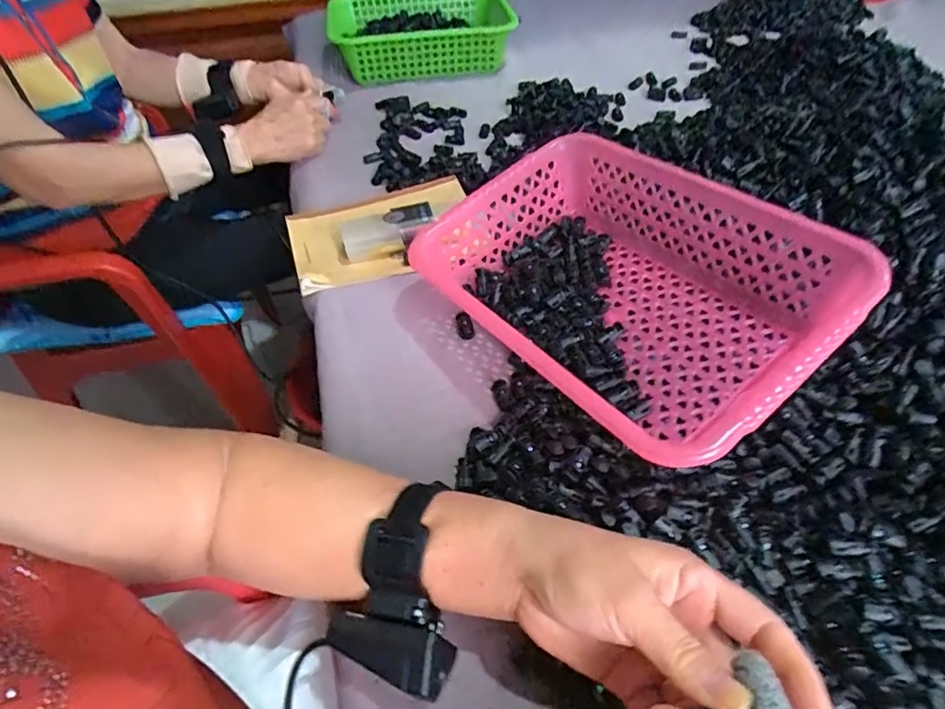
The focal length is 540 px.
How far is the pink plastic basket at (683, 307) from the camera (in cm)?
43.7
